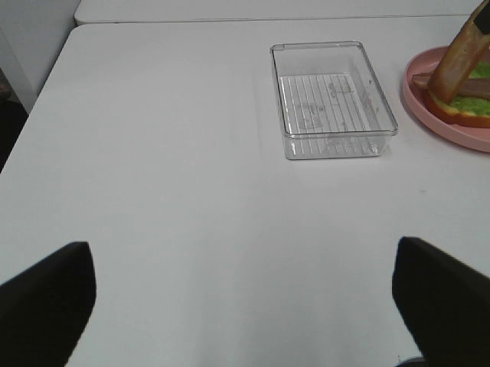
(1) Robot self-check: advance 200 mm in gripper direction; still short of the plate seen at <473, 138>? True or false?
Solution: True.
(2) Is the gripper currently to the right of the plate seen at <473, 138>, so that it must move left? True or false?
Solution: False.
